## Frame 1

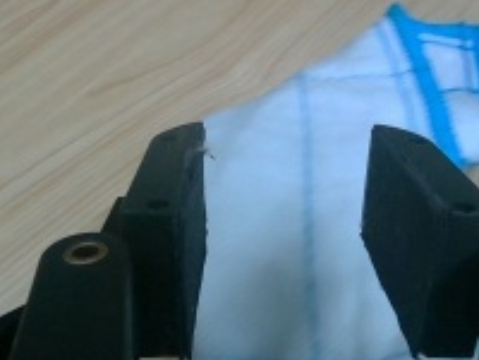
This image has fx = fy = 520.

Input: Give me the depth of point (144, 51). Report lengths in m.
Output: About 0.221 m
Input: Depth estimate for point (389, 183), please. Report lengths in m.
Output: About 0.094 m
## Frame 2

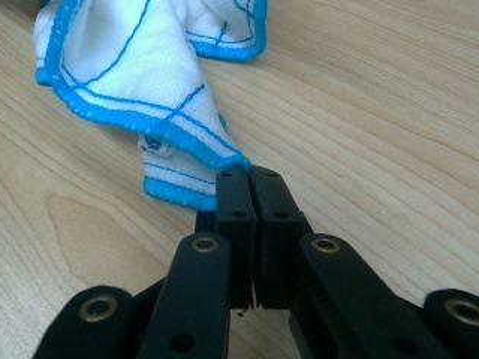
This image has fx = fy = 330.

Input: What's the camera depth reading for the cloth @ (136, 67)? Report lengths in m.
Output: About 0.130 m
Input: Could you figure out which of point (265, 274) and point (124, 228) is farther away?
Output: Point (124, 228)
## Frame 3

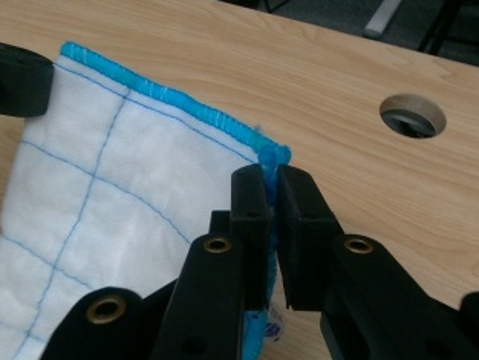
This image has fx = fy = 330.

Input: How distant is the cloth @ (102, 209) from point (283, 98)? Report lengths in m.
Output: About 0.187 m
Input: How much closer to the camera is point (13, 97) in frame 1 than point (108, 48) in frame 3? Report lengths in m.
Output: 0.116 m
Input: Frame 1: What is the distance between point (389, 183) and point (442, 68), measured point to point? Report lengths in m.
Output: About 0.134 m
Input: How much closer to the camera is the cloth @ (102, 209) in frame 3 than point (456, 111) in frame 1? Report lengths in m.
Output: 0.028 m
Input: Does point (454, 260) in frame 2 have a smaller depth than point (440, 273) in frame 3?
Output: Yes
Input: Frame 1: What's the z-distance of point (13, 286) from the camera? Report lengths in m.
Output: About 0.173 m
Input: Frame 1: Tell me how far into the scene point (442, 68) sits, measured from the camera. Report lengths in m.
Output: About 0.207 m
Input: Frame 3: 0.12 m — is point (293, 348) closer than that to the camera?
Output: No
